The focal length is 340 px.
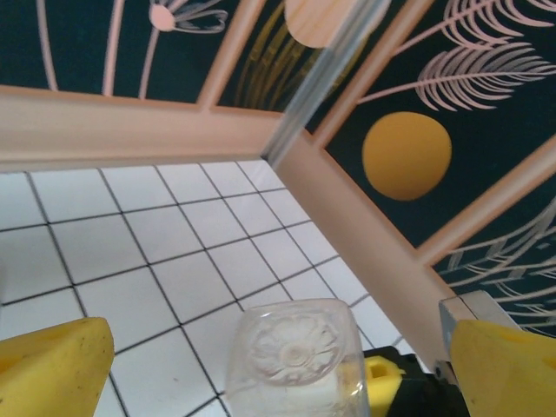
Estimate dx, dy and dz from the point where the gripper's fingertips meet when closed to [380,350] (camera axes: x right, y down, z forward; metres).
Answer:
(0.064, 0.055, 0.123)

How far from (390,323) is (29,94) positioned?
0.706 meters

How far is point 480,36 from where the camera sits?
1.869 feet

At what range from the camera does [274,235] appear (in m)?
0.677

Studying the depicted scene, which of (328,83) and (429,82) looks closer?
(429,82)

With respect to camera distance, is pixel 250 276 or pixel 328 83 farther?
pixel 328 83

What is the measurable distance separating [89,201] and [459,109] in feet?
2.089

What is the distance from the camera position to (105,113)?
1.777 feet

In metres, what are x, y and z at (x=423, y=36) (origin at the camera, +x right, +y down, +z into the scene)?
(0.272, -0.322, 0.630)

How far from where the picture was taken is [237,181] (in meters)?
0.737

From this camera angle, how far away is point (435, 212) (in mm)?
662

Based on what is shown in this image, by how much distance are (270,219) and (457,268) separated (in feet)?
1.219

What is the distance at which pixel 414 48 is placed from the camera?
643mm

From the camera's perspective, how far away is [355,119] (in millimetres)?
747

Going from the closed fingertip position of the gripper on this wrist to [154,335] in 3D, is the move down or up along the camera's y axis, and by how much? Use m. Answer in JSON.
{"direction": "down", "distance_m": 0.123}

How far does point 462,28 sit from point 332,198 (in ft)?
1.347

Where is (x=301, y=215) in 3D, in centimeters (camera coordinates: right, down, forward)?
(5.5, 1.0, 77.2)

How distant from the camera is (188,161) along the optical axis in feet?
2.304

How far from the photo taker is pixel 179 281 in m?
0.500

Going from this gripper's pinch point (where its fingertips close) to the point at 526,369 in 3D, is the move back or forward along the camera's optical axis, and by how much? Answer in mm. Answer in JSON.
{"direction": "back", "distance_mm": 27}

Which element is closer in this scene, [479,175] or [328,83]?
[479,175]

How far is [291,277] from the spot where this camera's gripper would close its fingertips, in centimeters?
53.6

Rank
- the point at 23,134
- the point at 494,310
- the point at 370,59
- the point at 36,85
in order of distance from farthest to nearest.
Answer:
the point at 370,59 → the point at 23,134 → the point at 36,85 → the point at 494,310

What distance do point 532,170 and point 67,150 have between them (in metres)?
0.753

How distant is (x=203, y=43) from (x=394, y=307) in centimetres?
63.3

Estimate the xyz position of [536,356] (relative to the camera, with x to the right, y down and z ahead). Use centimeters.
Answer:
(5.3, 3.0, 6.9)

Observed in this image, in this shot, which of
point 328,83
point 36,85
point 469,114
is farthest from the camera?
point 328,83
